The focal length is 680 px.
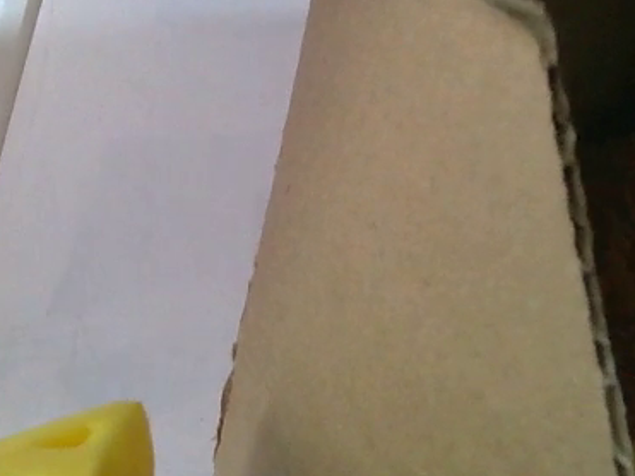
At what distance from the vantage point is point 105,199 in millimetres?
429

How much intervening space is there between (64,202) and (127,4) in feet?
0.499

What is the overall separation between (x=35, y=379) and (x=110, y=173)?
0.205 m

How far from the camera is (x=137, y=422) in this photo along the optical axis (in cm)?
8.8

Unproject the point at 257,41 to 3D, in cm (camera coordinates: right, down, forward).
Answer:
(-2.9, -9.6, 32.2)

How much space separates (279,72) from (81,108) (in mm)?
183

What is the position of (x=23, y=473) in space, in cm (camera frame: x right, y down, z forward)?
(-3.1, 2.5, 7.2)

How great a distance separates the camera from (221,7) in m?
0.335

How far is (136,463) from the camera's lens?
0.088 meters

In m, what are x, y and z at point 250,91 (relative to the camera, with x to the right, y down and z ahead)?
(-0.033, -0.073, 0.329)

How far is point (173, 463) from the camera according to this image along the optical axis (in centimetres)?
41.4

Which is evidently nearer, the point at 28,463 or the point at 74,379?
the point at 28,463

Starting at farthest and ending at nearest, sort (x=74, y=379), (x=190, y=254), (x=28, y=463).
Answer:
(x=74, y=379)
(x=190, y=254)
(x=28, y=463)

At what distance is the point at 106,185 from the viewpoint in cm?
42.5

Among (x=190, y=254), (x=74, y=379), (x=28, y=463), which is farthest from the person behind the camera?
(x=74, y=379)

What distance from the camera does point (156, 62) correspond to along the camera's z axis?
376 mm

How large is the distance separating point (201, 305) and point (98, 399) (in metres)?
0.143

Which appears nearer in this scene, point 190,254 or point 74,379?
point 190,254

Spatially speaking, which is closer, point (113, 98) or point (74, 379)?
point (113, 98)

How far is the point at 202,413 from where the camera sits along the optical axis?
1.275ft

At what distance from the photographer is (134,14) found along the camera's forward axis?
15.09 inches

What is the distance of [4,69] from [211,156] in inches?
9.54

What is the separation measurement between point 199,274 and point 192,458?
4.40 inches
